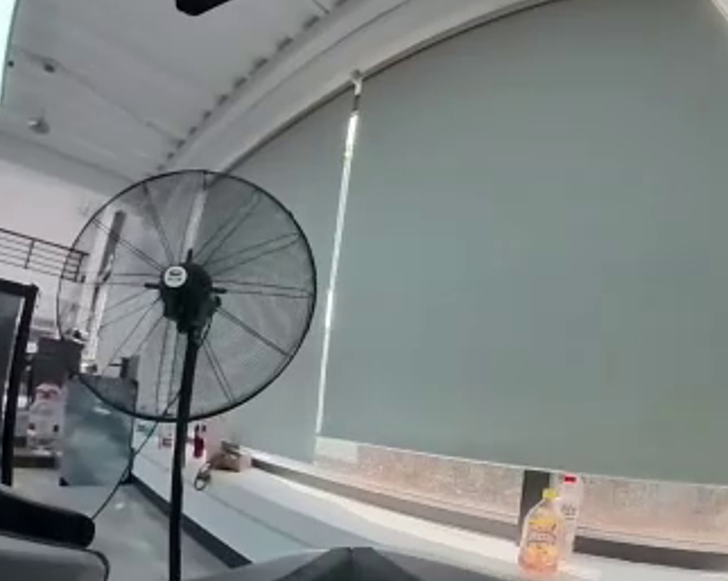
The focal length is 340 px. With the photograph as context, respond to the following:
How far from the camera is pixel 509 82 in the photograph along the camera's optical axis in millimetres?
1276

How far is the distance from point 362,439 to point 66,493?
2066mm

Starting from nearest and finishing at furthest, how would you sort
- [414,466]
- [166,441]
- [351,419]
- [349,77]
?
1. [414,466]
2. [351,419]
3. [166,441]
4. [349,77]

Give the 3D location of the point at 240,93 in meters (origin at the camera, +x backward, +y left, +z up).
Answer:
(-2.301, 0.835, 1.416)

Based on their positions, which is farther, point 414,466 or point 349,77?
point 349,77

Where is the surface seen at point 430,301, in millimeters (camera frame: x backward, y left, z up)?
(-1160, -225, -34)

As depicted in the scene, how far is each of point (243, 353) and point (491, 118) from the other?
3.998 feet

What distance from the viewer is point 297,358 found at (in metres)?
1.490

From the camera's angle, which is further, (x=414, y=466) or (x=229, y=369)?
(x=414, y=466)

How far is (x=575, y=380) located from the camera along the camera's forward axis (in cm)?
80.3

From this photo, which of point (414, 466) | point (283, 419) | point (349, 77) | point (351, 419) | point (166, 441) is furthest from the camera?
point (349, 77)

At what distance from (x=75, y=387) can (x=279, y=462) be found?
5.474 ft

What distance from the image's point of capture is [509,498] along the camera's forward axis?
83.7 centimetres

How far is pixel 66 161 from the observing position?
2.833 m

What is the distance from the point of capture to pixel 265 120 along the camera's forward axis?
230.9 cm

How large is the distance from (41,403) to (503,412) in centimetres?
330.4

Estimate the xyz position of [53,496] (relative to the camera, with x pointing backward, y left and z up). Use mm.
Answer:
(-1396, 1947, -1142)

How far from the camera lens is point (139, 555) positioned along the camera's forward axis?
102.3cm

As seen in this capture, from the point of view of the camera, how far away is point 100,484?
1.796m

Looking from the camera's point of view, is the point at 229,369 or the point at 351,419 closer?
the point at 229,369

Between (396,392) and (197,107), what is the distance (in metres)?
2.702

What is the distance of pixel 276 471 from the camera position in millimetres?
1442

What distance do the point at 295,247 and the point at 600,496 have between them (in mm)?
1108
